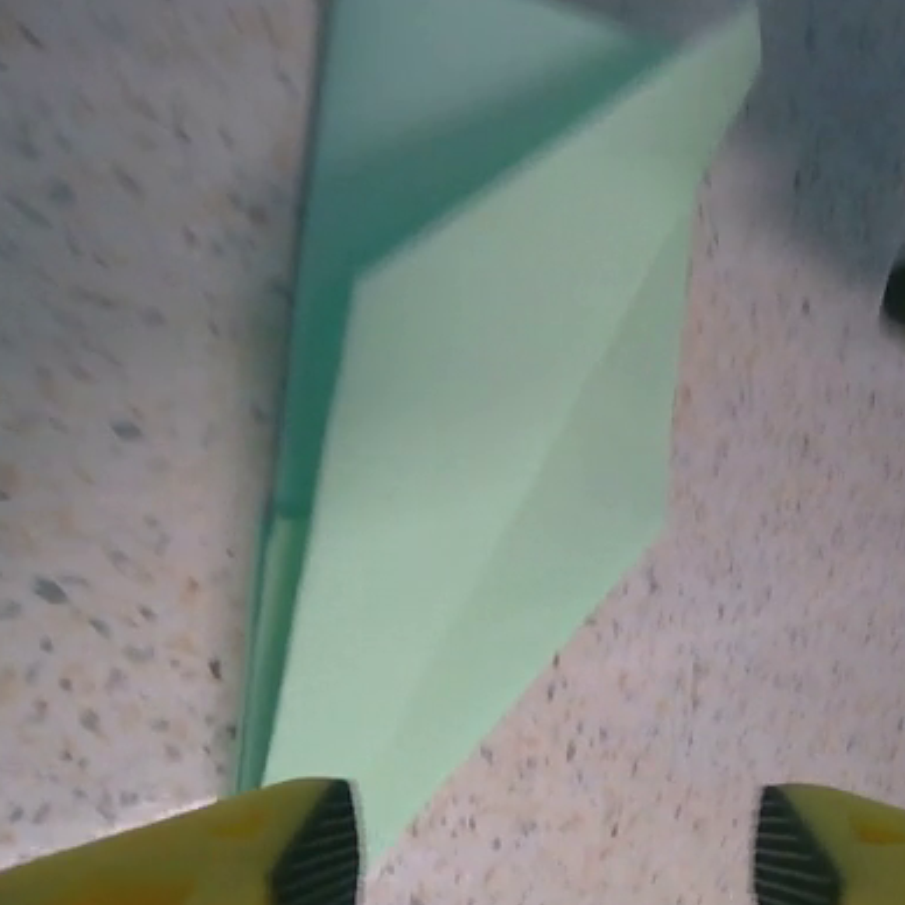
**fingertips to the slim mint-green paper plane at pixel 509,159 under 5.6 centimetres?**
no

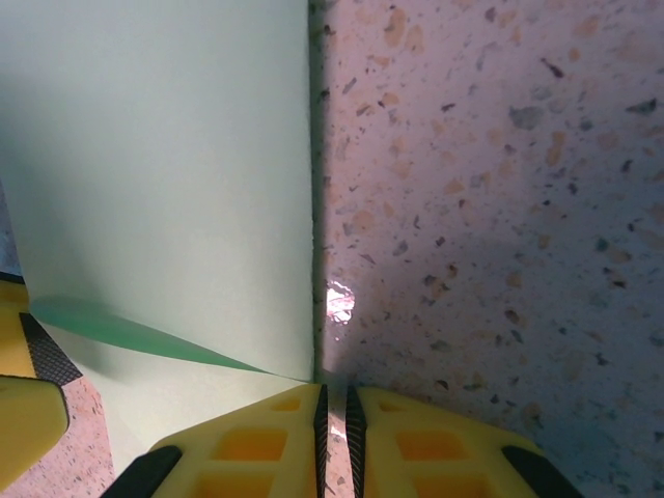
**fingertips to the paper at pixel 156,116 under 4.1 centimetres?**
no

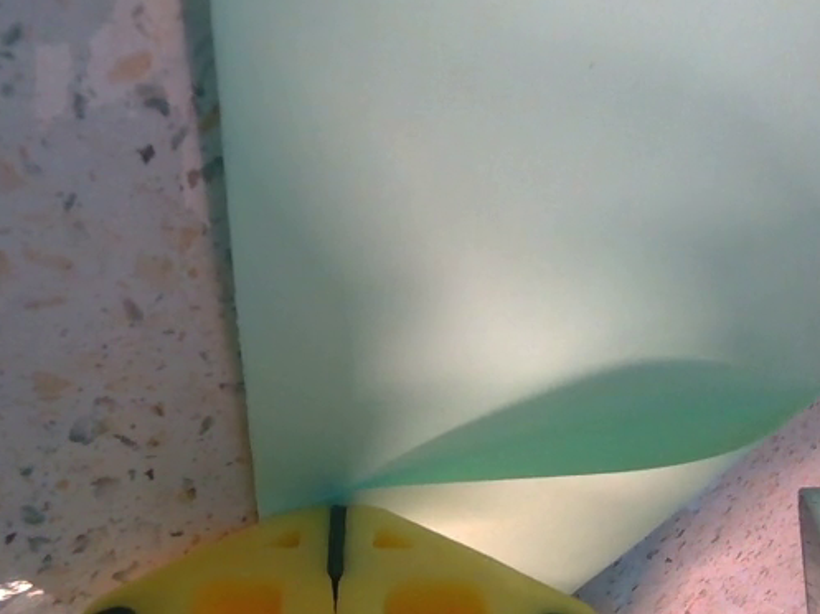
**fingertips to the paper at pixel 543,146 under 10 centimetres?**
yes

